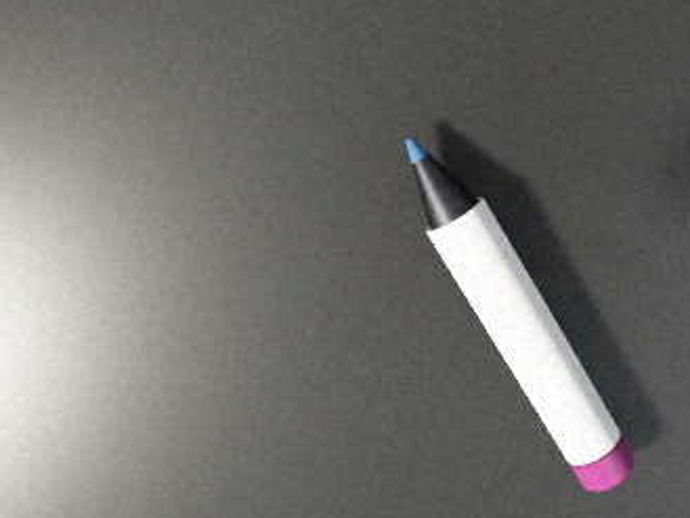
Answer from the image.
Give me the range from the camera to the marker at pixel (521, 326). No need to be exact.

0.19 meters.

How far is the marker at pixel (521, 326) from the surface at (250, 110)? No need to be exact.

0.08 meters.

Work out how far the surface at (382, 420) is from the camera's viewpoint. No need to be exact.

0.22 meters.

